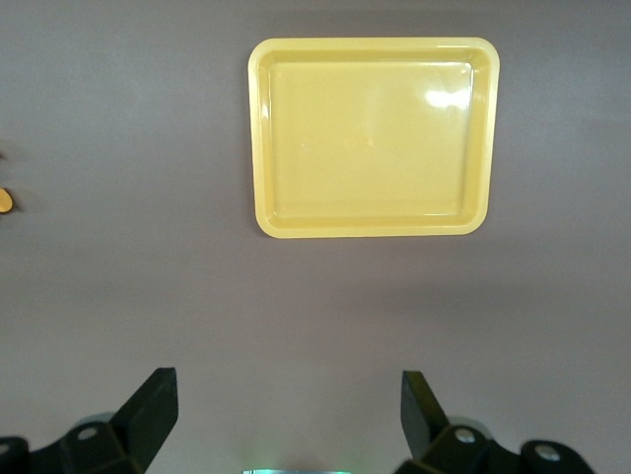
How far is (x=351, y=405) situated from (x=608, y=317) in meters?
0.449

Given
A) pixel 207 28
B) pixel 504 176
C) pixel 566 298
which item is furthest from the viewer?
pixel 566 298

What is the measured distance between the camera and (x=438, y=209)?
0.574 m

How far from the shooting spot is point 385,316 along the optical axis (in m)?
0.610

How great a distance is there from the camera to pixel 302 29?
51.1cm

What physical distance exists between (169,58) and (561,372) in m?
0.787

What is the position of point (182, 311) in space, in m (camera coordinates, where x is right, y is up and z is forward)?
(-0.213, -0.115, 0.600)

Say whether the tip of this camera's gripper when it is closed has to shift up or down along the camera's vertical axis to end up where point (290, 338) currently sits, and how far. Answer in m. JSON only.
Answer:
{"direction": "down", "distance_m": 0.101}

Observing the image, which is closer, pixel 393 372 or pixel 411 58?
pixel 411 58

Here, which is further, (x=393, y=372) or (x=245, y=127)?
(x=393, y=372)

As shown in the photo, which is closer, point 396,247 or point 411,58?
point 411,58

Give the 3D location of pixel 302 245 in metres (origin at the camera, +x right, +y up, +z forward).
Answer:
(-0.024, -0.010, 0.580)

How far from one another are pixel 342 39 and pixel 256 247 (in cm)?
31.0

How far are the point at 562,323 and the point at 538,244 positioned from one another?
146mm

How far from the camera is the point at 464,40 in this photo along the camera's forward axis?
0.498m

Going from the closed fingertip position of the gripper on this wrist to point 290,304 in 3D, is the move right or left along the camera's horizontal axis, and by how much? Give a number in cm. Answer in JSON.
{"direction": "left", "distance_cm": 3.3}

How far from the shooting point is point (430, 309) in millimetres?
610

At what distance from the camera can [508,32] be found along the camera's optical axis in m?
0.518

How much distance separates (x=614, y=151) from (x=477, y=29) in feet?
0.901

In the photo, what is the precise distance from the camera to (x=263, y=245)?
0.578 meters

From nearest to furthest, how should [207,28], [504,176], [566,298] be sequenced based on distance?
[207,28]
[504,176]
[566,298]

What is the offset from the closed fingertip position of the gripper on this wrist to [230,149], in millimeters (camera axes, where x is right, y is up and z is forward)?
(-115, 187, 381)

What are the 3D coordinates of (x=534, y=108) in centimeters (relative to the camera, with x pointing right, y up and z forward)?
(31.1, 18.7, 54.2)

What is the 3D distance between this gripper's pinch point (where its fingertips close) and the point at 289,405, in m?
0.531

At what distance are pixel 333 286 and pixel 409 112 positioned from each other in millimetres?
281

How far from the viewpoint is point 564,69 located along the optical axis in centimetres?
53.1

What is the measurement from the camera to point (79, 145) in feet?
1.765
